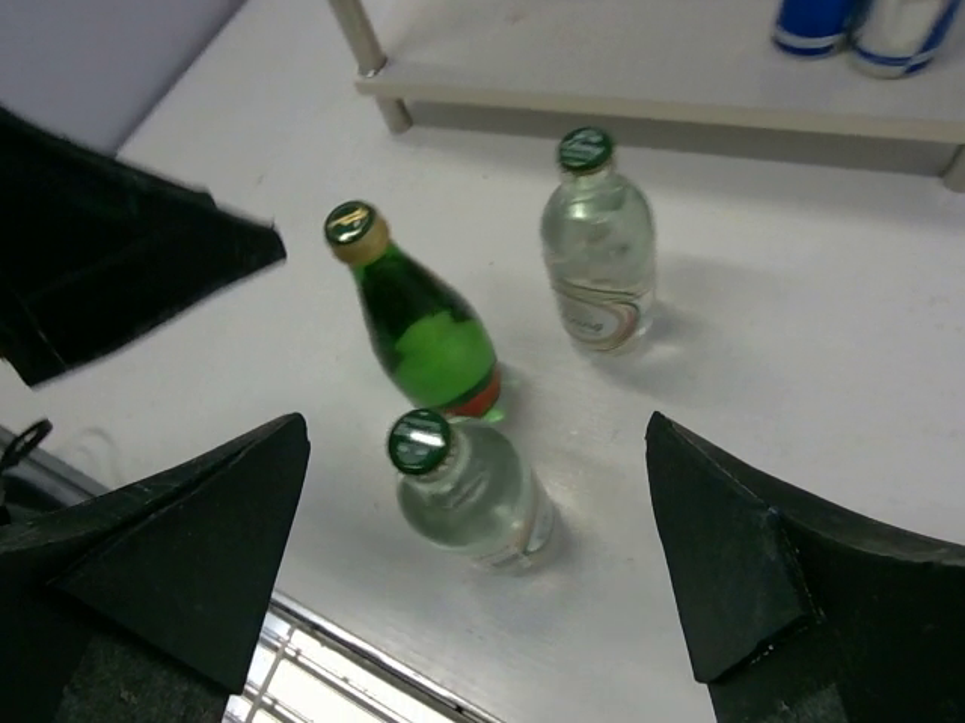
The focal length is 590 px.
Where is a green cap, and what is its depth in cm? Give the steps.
Position in the image: (419, 437)
Edges: (395, 465), (443, 417)
Apparent size = √((443 − 395)² + (465 − 417)²) = 68 px
Physical size ≈ 2.6 cm
Distance from the camera = focal length × physical size / apparent size = 590 × 2.6 / 68 = 22.6 cm
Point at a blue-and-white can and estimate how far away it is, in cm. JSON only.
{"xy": [808, 26], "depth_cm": 38.7}
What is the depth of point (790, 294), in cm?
40.1
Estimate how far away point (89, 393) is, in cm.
50.9
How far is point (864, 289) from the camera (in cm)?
38.9
